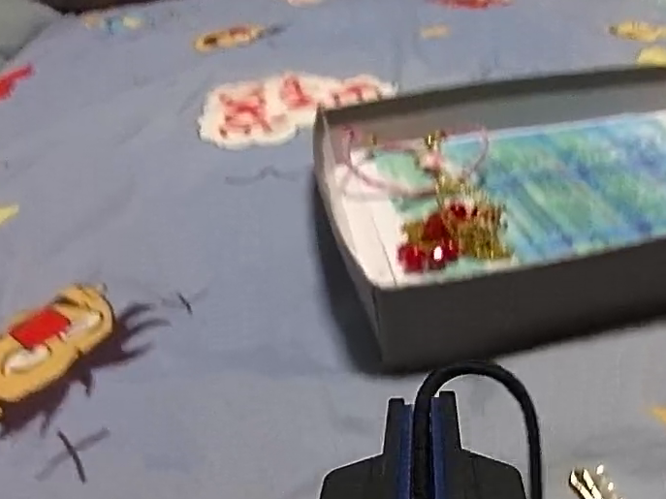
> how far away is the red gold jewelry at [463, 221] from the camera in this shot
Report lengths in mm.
~258 millimeters.
